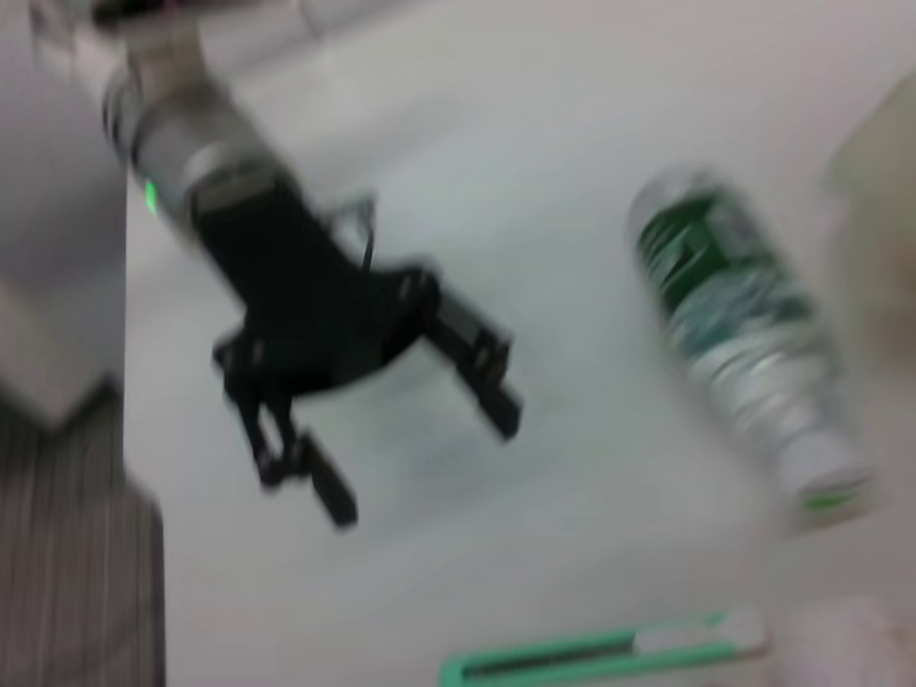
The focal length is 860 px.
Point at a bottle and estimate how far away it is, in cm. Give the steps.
Position in the image: (749, 335)
Opposite edges: (689, 375), (812, 305)
Size in pixels = sqrt((812 - 689)^2 + (375 - 305)^2) = 142 px
Physical size: about 5.6 cm
Depth = focal length * physical size / size in pixels = 860 * 5.6 / 142 = 33.9 cm
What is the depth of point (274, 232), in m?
0.33
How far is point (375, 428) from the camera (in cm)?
45.0
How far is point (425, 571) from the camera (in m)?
0.39
